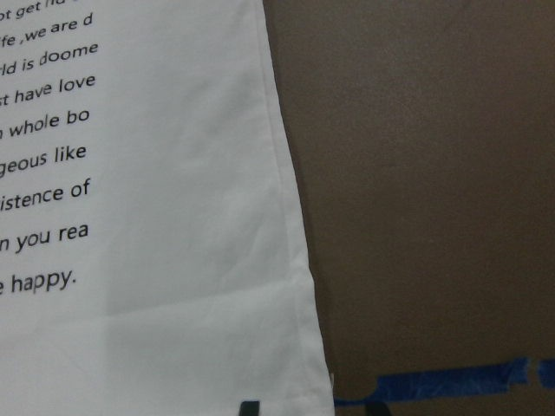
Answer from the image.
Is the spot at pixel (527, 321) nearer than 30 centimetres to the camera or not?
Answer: Yes
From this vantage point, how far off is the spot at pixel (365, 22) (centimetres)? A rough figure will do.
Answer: That's 21 centimetres.
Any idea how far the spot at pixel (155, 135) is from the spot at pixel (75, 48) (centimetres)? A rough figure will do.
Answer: Looks like 9 centimetres.
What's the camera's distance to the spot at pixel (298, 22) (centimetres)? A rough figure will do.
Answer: Roughly 22 centimetres.
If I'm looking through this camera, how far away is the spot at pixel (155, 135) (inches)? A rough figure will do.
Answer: Its depth is about 8 inches.
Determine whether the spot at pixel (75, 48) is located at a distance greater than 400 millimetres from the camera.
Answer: No
